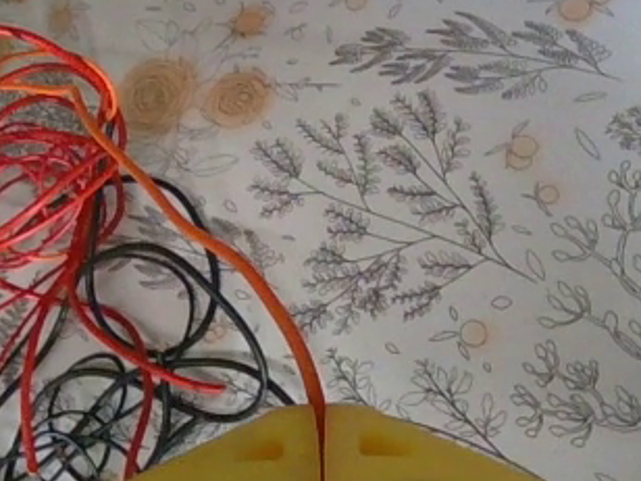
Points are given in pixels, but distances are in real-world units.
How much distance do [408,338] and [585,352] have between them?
0.057 m

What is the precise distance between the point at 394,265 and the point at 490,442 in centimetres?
6.7

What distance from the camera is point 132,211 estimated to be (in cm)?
33.7

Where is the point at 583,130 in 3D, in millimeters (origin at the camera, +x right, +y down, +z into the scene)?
(93, -39, 287)

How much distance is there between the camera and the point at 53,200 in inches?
13.22

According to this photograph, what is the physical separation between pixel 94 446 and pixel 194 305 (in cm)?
6.2

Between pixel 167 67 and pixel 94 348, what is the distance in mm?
125

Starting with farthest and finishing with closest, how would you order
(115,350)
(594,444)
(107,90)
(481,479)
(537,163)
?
1. (107,90)
2. (115,350)
3. (537,163)
4. (594,444)
5. (481,479)

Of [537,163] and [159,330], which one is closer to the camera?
[537,163]

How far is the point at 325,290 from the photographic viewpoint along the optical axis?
0.979 ft

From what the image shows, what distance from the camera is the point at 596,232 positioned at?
27.4 centimetres

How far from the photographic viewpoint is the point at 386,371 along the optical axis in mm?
282

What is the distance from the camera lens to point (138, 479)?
7.7 centimetres

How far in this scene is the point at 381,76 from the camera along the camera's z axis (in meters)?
0.320

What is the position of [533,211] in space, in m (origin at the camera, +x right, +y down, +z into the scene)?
(0.074, -0.010, 0.284)

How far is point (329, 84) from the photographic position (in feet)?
1.070

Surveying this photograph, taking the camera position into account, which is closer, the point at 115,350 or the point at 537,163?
the point at 537,163

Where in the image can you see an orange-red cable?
[244,267]
